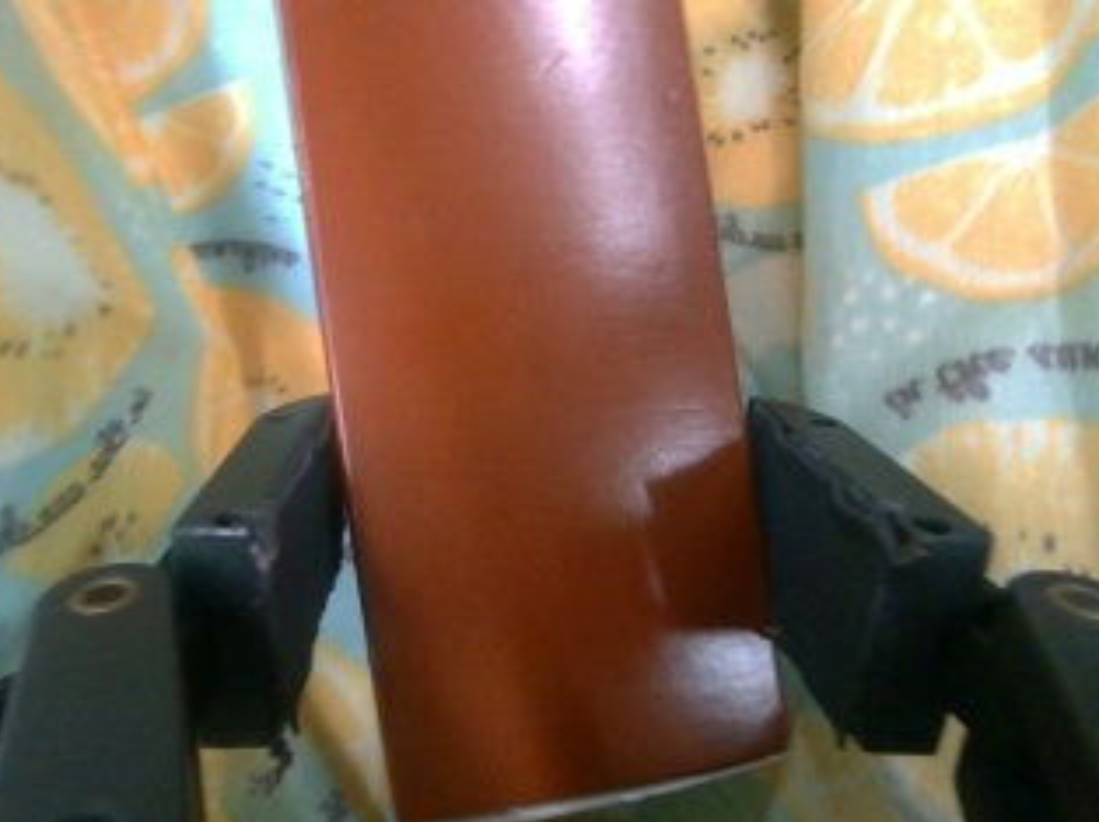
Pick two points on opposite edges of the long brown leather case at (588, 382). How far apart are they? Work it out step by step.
Actual size ≈ 4.7 cm
Endpoints: (340, 417), (732, 362)
Apparent size = √((732 − 340)² + (417 − 362)²) = 396 px
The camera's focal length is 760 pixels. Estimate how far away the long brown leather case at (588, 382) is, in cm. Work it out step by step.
Distance from the camera = focal length × actual size ÷ apparent size = 760 × 4.7 ÷ 396 = 9.0 cm
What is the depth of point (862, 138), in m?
0.100
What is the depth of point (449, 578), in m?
0.088
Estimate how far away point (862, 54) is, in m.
0.101
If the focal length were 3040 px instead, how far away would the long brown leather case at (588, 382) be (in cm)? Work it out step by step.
Distance from the camera = focal length × actual size ÷ apparent size = 3040 × 4.7 ÷ 396 = 36.1 cm
